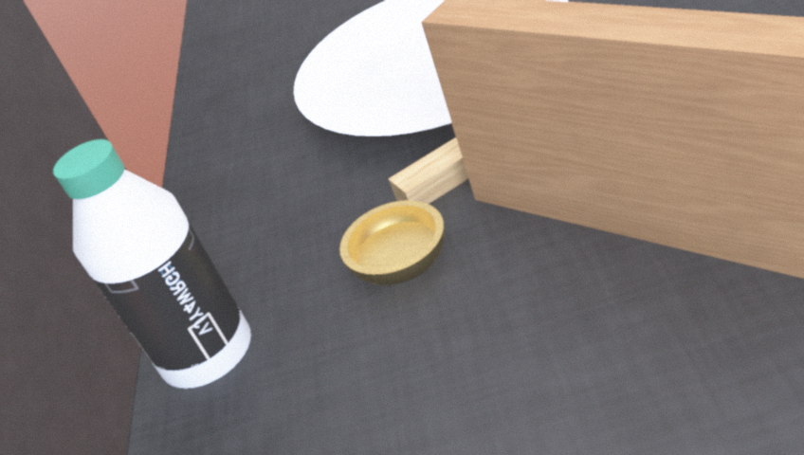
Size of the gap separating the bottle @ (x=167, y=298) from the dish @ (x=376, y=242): 65 millimetres
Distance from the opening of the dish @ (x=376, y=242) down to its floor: 11 millimetres
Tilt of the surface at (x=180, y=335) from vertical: 0°
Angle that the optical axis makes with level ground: 38°
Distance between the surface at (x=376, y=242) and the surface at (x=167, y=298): 136 millimetres
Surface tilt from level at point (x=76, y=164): 0°
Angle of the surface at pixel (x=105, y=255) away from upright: 29°
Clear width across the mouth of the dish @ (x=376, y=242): 54 millimetres
